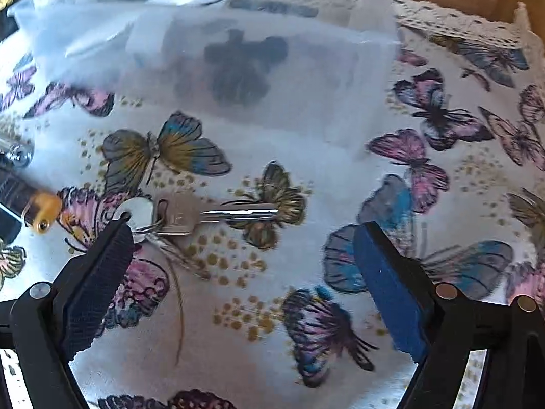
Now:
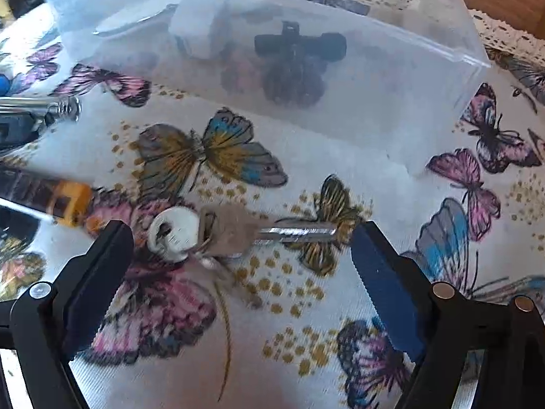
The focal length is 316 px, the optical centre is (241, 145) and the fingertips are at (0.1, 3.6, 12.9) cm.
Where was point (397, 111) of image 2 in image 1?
[337, 101]
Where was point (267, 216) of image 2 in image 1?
[213, 200]
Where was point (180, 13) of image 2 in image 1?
[136, 32]
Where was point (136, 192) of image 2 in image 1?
[102, 188]
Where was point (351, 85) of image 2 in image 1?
[293, 82]
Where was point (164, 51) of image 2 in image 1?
[126, 66]
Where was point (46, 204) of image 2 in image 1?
[22, 209]
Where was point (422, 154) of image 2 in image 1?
[360, 137]
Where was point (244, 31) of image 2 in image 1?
[197, 42]
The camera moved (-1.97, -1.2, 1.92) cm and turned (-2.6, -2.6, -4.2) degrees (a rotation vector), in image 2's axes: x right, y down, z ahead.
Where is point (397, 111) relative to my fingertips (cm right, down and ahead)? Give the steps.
Same point in image 1: (337, 101)
Lens distortion: too large to triangulate
Estimated depth: about 12.9 cm
Right of the camera: about 7.0 cm
Down from the camera: about -1.5 cm
From the fingertips = (right, down, depth) - fingertips = (7.0, -1.5, 12.9) - (0.1, 3.6, 12.9) = (6.9, -5.1, 0.0) cm
Between the fingers? no
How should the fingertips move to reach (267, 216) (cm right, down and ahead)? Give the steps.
Same point in image 1: (213, 200)
Lens distortion: small
Corrected for the turn = (213, 200) rotated by (2.6, 2.6, 4.2) degrees = (224, 184)
Shift in x = 224 - 267 = -43 px
Pixels from centre = 224 - 241 = -17 px
Depth = (focal length * move right - pixels from centre * move ahead) / shift = (316 * (-1.97) - (-17) * 1.92) / (-43) = (-622.52 - (-32.64)) / (-43) = -589.88 / (-43) = 13.7 cm
Right of the camera = (x - centre x) * depth / focal length = (267 - 241) * 13.7 / 316 = 1.1 cm
Down from the camera = (y - centre y) * depth / focal length = (216 - 145) * 13.7 / 316 = 3.1 cm
From the fingertips = (right, down, depth) - fingertips = (1.1, 3.1, 13.7) - (0.1, 3.6, 12.9) = (1.0, -0.5, 0.8) cm
Between the fingers? maybe
